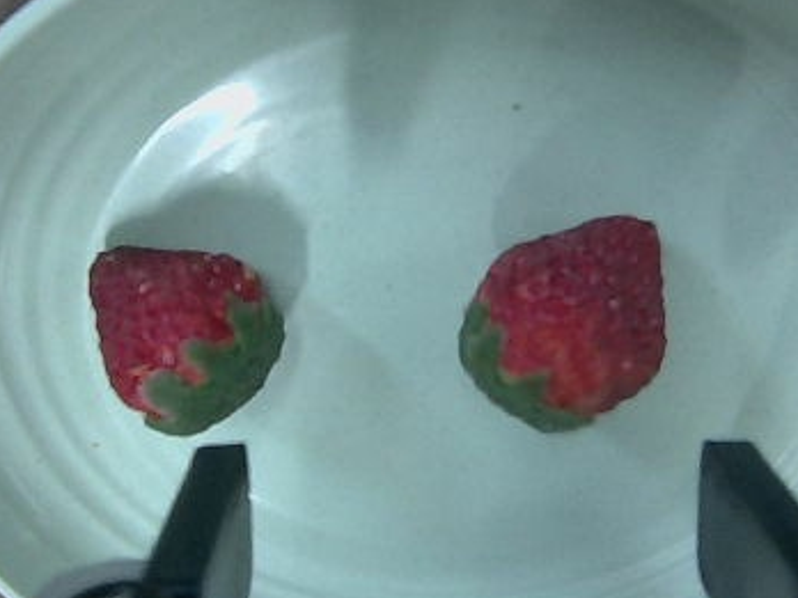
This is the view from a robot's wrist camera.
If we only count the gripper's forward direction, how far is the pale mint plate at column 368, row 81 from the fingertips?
2.2cm forward.
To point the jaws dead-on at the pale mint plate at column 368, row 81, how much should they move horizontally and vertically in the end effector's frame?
1.7cm left and 5.8cm up.
